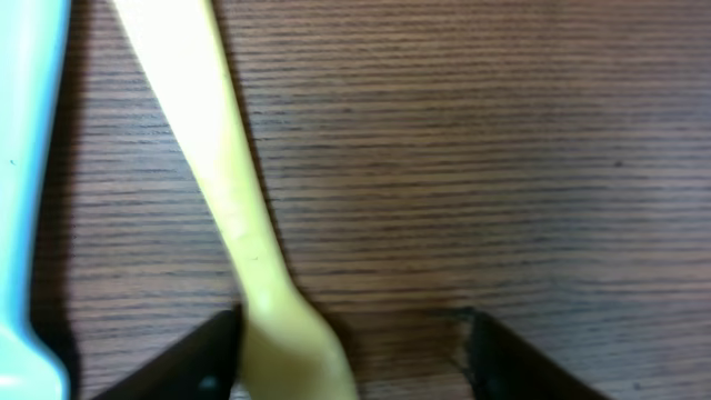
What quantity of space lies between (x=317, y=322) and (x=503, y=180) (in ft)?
0.212

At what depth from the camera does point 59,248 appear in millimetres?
97

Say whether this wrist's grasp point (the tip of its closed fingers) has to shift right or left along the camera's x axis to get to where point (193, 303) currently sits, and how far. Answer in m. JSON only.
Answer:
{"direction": "left", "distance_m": 0.044}

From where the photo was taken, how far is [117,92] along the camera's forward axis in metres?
0.094

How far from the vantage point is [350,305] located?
0.100 m

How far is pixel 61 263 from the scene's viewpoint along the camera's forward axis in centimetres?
9.7

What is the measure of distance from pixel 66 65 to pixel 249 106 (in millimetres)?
48

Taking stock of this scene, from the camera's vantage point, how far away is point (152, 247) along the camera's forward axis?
0.319ft

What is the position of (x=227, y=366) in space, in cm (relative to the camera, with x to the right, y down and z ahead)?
(-3.1, 4.0, 8.7)

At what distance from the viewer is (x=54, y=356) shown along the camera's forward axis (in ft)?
0.307

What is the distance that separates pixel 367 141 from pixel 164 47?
57 mm

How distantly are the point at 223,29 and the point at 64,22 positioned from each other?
0.037 m

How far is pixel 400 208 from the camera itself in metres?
0.099

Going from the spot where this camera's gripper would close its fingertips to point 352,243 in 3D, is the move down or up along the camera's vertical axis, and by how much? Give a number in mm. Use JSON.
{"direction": "up", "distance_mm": 22}

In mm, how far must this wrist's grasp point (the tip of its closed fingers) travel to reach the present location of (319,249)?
23

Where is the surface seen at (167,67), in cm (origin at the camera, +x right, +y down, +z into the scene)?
(-4.8, -3.4, 9.1)

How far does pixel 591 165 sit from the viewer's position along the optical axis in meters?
0.100

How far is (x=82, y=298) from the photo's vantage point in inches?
3.85

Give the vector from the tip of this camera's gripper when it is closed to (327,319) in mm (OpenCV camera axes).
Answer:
(-7, -1, 5)

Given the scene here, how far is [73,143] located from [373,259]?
0.086 metres

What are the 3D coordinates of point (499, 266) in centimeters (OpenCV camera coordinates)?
(4.0, 1.8, 10.1)
